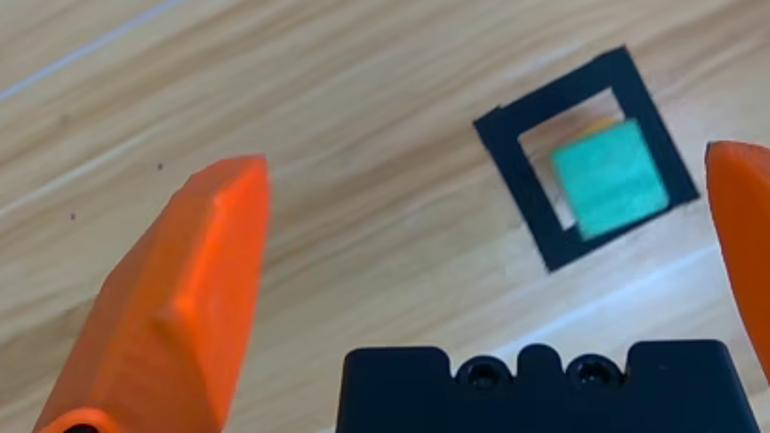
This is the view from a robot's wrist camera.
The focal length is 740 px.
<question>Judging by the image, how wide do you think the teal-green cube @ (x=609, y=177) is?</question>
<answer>5 centimetres</answer>
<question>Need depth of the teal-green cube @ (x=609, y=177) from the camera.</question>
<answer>40 centimetres</answer>
